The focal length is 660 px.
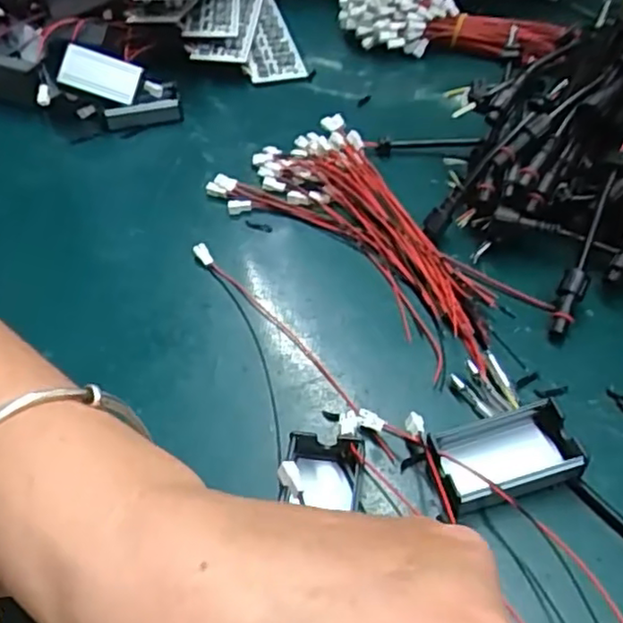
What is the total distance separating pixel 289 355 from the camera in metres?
0.303

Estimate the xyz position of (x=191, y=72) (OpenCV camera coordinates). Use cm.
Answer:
(-8.7, -17.2, 47.5)

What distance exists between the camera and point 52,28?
0.478 m

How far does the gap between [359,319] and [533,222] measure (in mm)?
97

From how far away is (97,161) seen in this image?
1.431 ft

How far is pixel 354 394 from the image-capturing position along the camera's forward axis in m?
0.285

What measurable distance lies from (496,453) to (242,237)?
7.08 inches

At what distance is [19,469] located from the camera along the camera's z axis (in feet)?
0.526

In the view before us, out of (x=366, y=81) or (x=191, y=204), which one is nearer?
(x=191, y=204)

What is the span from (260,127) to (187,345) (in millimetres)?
187

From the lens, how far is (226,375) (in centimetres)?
30.0

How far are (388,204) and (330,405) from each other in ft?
0.415

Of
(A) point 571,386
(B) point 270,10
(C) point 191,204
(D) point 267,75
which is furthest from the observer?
(B) point 270,10

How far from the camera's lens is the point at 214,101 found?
461 millimetres

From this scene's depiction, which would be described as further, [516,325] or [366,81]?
[366,81]

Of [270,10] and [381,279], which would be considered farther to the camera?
[270,10]

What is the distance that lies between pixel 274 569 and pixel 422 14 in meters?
0.443

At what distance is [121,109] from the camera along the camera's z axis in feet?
1.442

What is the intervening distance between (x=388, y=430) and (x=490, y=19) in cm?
33.3

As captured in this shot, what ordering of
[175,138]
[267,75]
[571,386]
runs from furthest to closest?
1. [267,75]
2. [175,138]
3. [571,386]

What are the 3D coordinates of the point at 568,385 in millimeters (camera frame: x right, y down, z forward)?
(109, 31, 280)

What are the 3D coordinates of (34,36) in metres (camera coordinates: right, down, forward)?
(-0.206, -0.205, 0.492)

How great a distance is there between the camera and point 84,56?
438 mm
